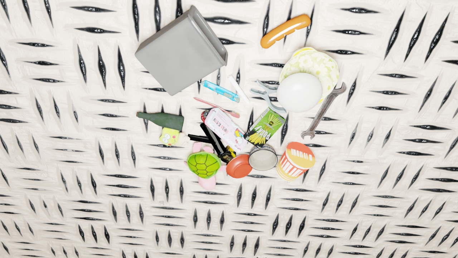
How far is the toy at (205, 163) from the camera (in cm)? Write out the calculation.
Edge pixels: (188, 155), (215, 187)
True size ≈ 16.7 cm
Size in pixels = √((215 − 188)² + (187 − 155)²) = 42 px
Focal length ≈ 330 px
Distance from the camera = focal length × true size / size in pixels = 330 × 16.7 / 42 = 131.2 cm
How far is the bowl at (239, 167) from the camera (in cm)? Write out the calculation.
Edge pixels: (225, 167), (252, 167)
True size ≈ 10.8 cm
Size in pixels = 252 − 225 = 27 px
Distance from the camera = focal length × true size / size in pixels = 330 × 10.8 / 27 = 132.0 cm
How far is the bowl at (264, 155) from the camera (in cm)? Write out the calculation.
Edge pixels: (248, 158), (277, 158)
True size ≈ 11.6 cm
Size in pixels = 277 − 248 = 29 px
Distance from the camera = focal length × true size / size in pixels = 330 × 11.6 / 29 = 132.0 cm
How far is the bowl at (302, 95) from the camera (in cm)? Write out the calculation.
Edge pixels: (276, 92), (322, 92)
True size ≈ 14.8 cm
Size in pixels = 322 − 276 = 46 px
Distance from the camera = focal length × true size / size in pixels = 330 × 14.8 / 46 = 106.2 cm
